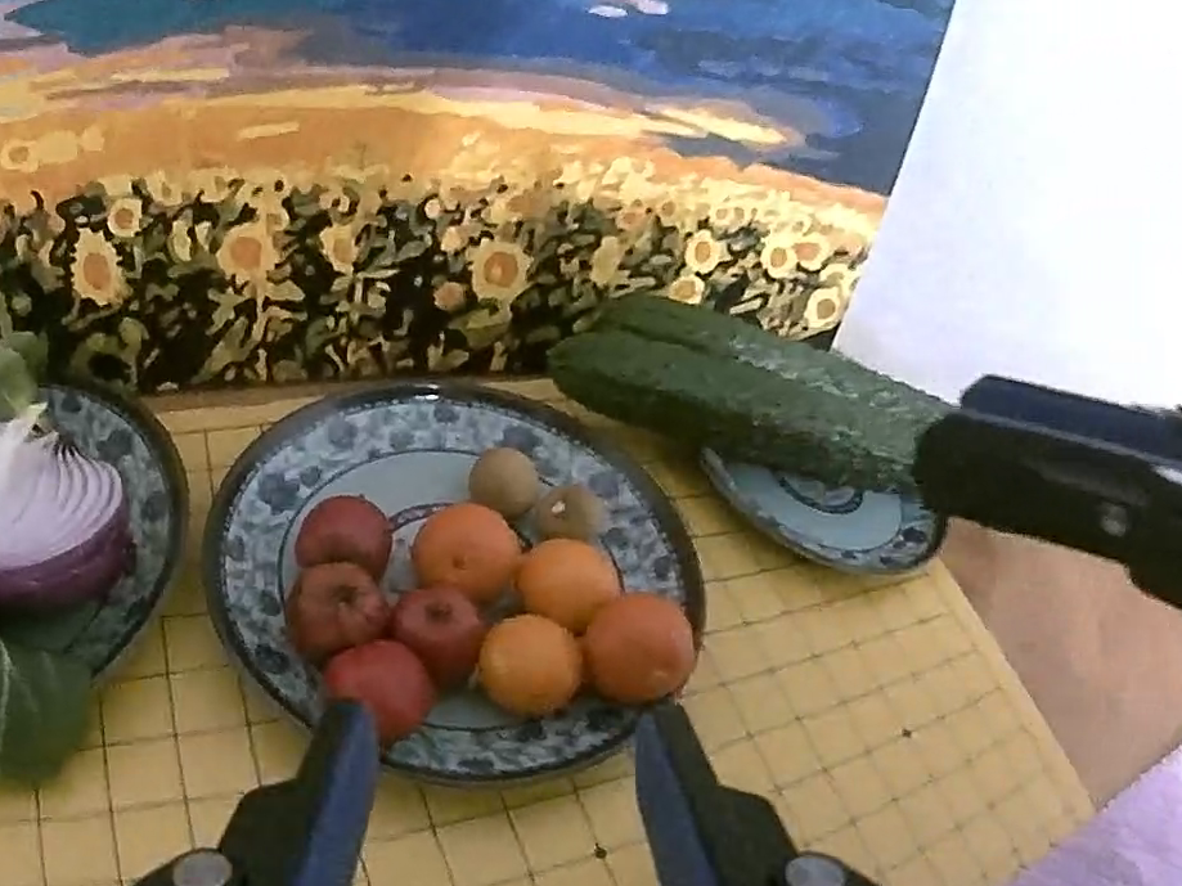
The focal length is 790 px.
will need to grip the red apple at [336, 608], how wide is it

~30 mm

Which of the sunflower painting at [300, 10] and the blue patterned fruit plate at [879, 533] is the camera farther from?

The blue patterned fruit plate

